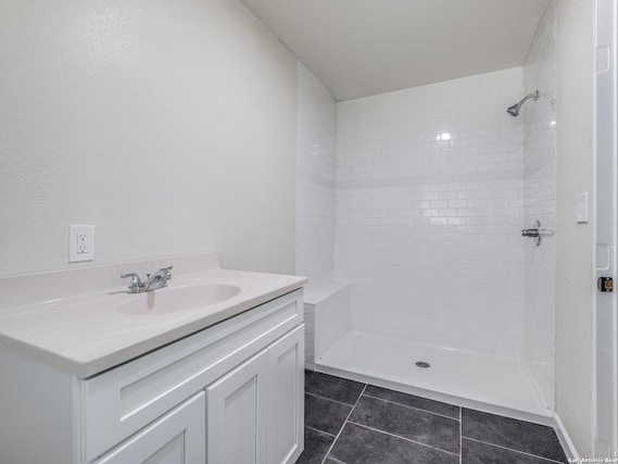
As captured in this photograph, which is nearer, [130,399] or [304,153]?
[130,399]

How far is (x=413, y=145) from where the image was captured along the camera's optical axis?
9.08 feet

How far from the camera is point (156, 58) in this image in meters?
1.32

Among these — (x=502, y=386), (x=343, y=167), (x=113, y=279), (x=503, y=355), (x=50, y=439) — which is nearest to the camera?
(x=50, y=439)

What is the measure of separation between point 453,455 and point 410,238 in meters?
1.71

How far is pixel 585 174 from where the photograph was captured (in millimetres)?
1209

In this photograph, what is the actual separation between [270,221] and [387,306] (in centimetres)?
151

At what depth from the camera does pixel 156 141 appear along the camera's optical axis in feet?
4.35

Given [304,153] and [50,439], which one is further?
[304,153]

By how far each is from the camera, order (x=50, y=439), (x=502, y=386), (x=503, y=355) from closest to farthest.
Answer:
(x=50, y=439) → (x=502, y=386) → (x=503, y=355)

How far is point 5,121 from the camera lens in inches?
34.9

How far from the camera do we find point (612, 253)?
1070 millimetres

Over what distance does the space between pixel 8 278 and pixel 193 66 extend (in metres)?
1.19

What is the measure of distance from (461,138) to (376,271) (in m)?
1.42

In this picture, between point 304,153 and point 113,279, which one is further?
point 304,153

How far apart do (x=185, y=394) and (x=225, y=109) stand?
4.81ft

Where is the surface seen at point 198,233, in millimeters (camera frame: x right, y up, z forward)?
(-569, -6, 1531)

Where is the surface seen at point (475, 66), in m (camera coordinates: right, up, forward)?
(1.37, 1.36, 2.42)

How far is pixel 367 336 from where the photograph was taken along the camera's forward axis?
288 centimetres

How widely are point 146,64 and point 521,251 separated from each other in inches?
111

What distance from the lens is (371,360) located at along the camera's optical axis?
7.87 ft

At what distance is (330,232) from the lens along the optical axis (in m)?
3.04

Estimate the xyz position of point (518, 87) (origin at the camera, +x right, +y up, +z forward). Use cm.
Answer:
(173, 119, 242)
